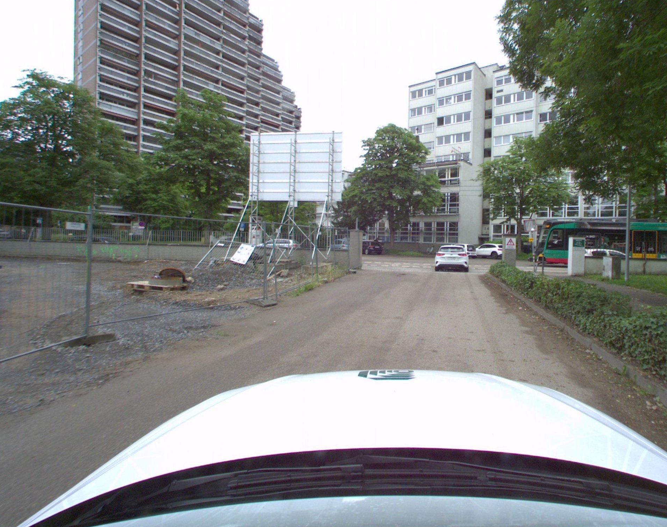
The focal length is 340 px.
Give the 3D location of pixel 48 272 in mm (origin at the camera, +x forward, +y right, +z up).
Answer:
(15296, -11037, -287)

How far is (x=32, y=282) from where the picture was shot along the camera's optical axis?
1274cm

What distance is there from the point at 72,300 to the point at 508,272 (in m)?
12.6

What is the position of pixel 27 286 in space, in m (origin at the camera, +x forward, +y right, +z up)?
(11.46, -8.79, -0.60)

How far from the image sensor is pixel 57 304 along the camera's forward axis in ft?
28.3

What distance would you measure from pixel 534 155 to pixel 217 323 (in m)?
6.93

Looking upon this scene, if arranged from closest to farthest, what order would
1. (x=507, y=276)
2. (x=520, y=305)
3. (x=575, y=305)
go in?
(x=575, y=305) → (x=520, y=305) → (x=507, y=276)

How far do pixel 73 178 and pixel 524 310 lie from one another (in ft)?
103

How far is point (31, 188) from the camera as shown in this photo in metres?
24.9

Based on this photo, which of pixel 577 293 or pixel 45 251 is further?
pixel 45 251

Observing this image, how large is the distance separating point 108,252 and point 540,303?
22724 mm

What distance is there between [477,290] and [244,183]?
700 inches

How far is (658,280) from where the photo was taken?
1075cm

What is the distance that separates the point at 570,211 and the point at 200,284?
45546 millimetres

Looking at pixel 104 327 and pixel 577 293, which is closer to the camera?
pixel 577 293

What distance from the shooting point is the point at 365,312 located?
290 inches

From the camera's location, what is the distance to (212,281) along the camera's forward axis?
1092 cm

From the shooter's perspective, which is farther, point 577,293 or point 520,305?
point 520,305

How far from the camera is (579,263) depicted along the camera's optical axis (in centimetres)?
1416

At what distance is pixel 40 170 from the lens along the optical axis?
2522cm

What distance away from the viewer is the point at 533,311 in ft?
22.4

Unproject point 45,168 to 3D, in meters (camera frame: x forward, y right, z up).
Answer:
(27.10, -20.13, 6.80)

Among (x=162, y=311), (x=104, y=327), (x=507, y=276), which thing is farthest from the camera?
(x=507, y=276)
